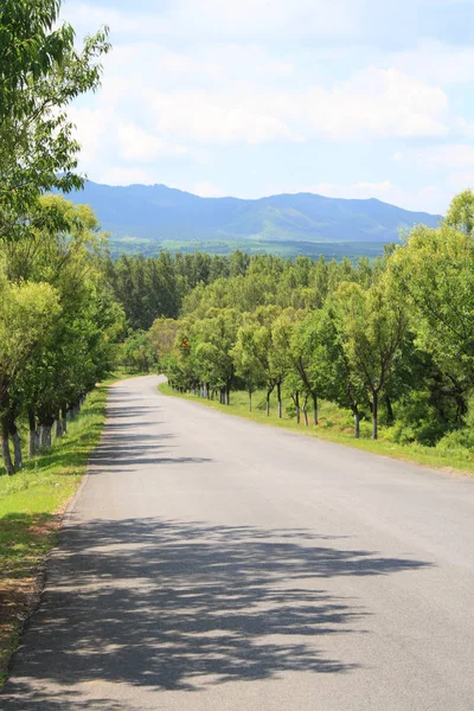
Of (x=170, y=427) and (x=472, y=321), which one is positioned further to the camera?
(x=170, y=427)

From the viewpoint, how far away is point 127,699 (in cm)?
577

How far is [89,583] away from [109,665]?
3309 millimetres

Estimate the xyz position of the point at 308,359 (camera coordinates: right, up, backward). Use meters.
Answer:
(5.26, -0.30, -56.22)

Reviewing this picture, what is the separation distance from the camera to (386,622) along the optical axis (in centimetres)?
735

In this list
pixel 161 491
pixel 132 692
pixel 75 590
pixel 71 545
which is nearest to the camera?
pixel 132 692

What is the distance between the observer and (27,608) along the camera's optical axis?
28.8ft

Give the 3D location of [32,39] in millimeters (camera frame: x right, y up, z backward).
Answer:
(-2520, 3893, -9445)

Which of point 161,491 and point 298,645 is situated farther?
point 161,491

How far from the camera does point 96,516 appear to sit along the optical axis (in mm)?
15438

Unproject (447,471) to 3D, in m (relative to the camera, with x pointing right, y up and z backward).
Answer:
(6.10, -3.35, -22.23)

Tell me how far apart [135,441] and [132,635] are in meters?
29.1

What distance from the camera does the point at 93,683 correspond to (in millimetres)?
6188

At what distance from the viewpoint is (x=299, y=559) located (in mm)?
10500

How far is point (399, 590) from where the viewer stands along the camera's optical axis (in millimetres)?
8562

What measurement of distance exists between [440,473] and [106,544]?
1228 centimetres

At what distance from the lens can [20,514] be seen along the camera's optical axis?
635 inches

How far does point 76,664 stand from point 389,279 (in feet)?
111

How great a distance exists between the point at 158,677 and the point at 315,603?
2.49m

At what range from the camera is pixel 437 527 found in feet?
41.4

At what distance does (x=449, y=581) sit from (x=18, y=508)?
36.2 feet

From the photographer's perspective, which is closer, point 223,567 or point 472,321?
point 223,567

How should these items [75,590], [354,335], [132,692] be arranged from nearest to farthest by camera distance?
[132,692]
[75,590]
[354,335]
